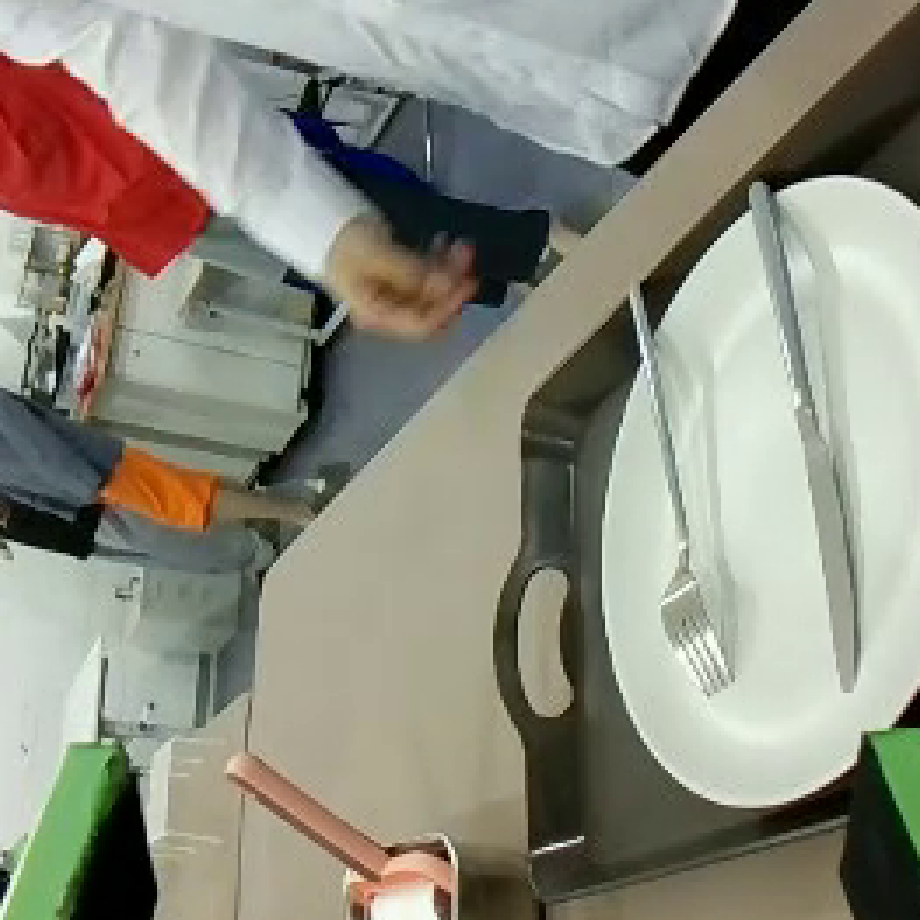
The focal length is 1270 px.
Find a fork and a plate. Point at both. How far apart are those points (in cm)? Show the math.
Fork: at (683, 620), depth ≈ 54.8 cm
Plate: at (886, 306), depth ≈ 47.1 cm
Offset across the image ≈ 14.7 cm
Depth offset = 54.8 - 47.1 = 7.7 cm
Distance = √(offset across the image² + depth offset²) = √(14.7² + 7.7²) = 16.6 cm
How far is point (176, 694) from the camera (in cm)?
549.5
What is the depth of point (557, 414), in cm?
71.6
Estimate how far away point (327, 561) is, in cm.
114.4
